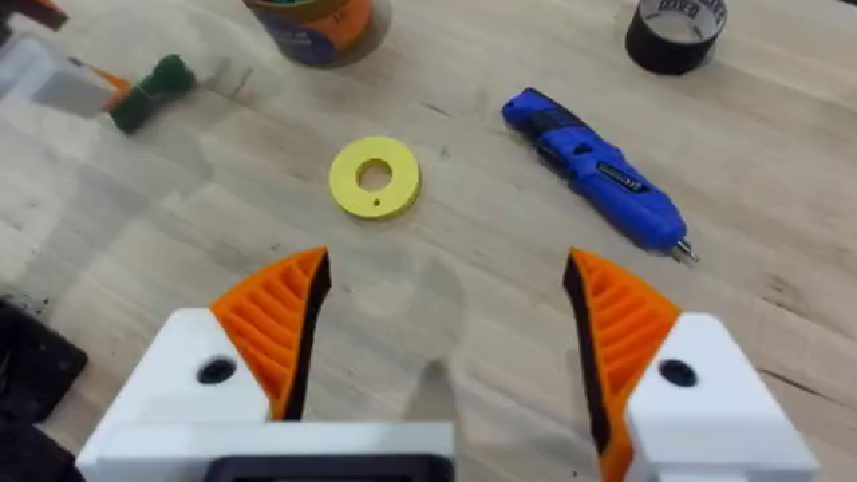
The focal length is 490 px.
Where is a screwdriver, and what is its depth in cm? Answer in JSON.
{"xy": [581, 155], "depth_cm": 44.5}
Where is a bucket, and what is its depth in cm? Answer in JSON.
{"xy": [316, 27], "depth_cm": 48.7}
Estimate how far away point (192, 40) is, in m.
0.578
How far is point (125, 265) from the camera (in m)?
0.487
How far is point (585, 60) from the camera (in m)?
0.530
